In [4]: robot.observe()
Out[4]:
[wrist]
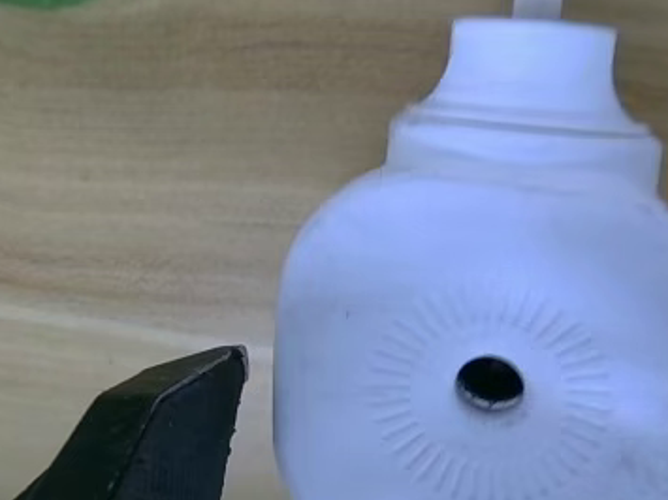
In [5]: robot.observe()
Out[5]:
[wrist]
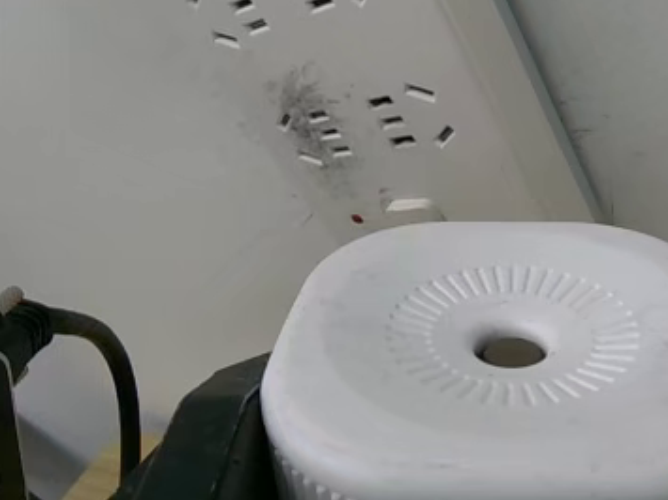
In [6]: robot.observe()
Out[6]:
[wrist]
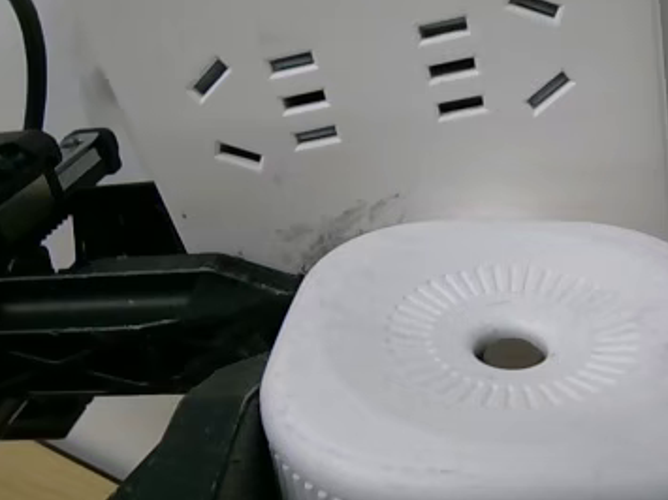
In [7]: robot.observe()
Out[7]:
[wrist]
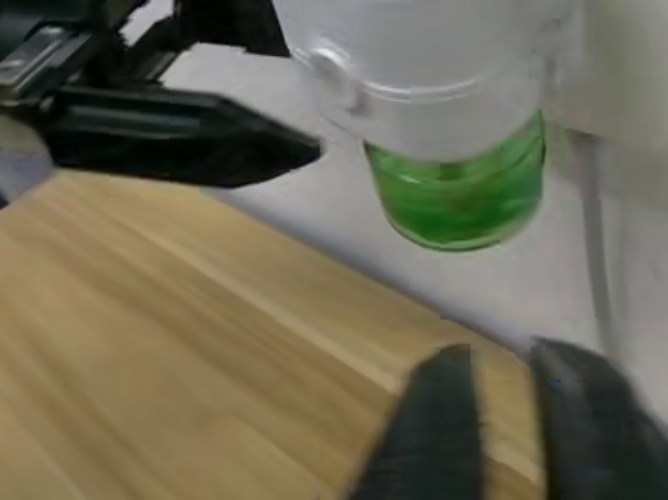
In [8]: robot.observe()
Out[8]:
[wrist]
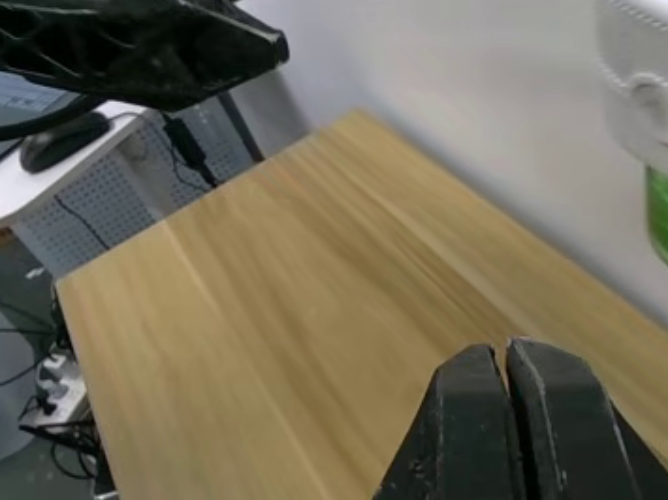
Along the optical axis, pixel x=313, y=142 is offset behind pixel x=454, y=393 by 59.5 cm.
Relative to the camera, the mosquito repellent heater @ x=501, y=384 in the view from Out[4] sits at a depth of 8.7 cm.
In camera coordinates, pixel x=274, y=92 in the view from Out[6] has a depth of 11.6 cm.
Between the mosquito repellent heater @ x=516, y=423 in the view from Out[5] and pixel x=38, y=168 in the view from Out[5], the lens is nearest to the mosquito repellent heater @ x=516, y=423 in the view from Out[5].
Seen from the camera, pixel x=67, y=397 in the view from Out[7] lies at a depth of 48.5 cm.
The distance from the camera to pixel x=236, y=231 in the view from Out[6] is 13.6 cm.
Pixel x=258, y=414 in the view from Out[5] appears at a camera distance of 8.0 cm.
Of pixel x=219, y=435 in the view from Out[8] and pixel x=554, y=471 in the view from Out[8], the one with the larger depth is pixel x=219, y=435 in the view from Out[8].
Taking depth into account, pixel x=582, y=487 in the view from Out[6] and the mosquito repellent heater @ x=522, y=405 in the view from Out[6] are 1.2 cm apart.
